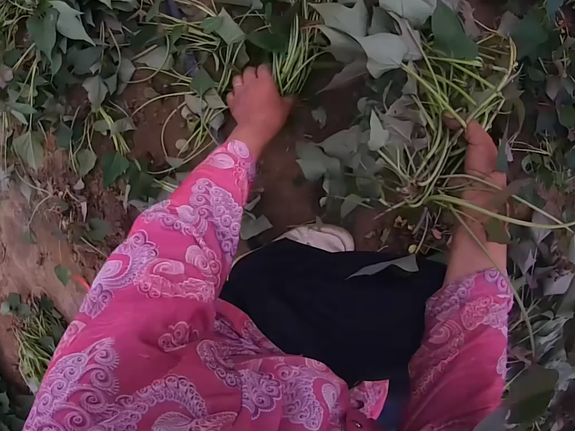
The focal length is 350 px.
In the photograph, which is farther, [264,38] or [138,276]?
[264,38]

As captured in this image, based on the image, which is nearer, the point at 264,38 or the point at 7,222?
the point at 264,38

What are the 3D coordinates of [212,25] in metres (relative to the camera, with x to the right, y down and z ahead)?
(-0.108, -0.284, 0.449)

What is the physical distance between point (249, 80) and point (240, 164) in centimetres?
16.5

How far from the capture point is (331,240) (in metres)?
0.599

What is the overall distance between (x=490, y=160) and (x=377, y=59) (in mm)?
156

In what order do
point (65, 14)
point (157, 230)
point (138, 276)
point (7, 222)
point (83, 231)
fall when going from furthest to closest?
point (7, 222) → point (83, 231) → point (65, 14) → point (157, 230) → point (138, 276)

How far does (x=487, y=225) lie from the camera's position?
289 millimetres

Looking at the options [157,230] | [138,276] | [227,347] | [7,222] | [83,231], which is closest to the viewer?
[138,276]

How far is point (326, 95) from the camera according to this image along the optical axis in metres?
0.586

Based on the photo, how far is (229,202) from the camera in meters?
0.361

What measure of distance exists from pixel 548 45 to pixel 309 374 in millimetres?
633

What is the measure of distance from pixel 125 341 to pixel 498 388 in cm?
30.2

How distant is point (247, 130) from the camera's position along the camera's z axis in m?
0.443

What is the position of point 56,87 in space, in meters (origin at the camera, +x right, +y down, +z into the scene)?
(-0.412, -0.228, 0.486)

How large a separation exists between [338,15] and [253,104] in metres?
0.171

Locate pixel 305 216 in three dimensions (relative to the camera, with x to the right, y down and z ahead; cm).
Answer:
(3.3, 0.2, 63.0)

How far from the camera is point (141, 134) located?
57.7cm

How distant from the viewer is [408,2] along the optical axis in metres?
0.341

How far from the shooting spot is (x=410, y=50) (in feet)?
1.105

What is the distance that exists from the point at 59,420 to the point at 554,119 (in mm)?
729

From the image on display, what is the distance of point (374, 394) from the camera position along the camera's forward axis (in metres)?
0.476

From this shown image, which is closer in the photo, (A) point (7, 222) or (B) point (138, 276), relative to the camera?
(B) point (138, 276)
